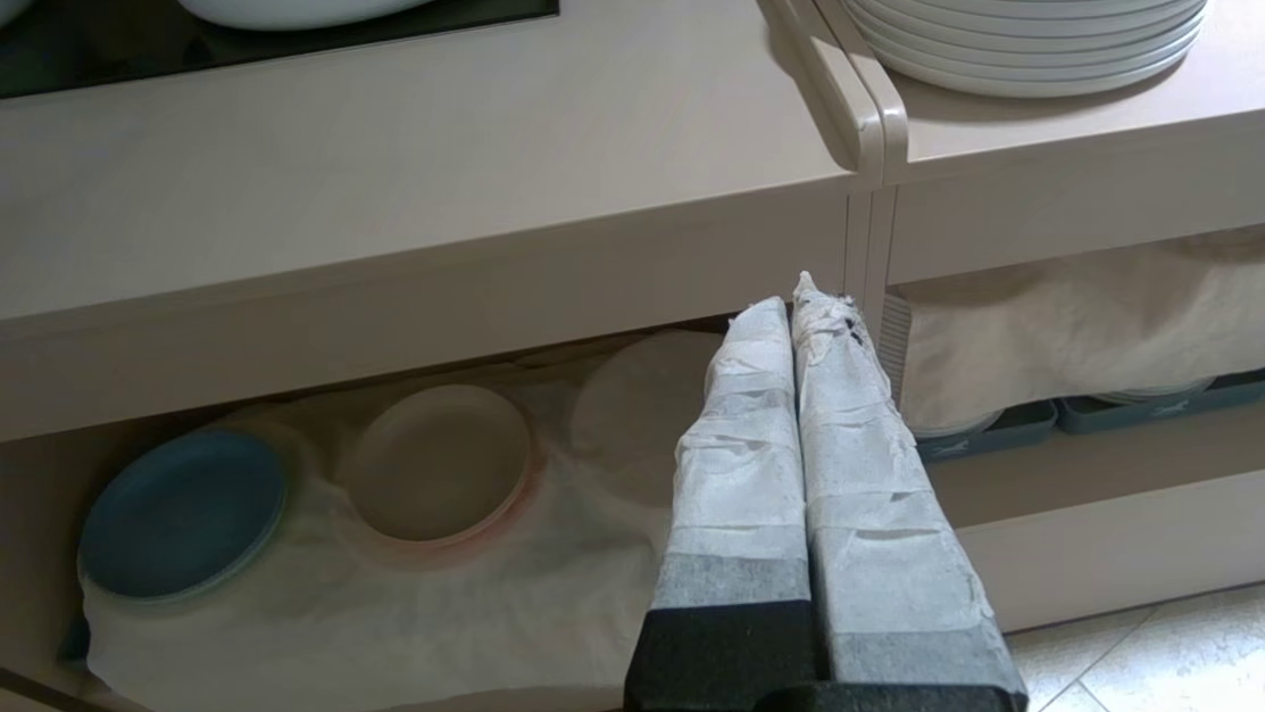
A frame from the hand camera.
In this image, the depth of the beige-pink plate near column 444, row 461 is roughly 0.802 metres.
In this image, the depth of the blue plate near column 182, row 512 is roughly 0.780 metres.
The physical width of the beige-pink plate near column 444, row 461 comes out to 0.191 metres.
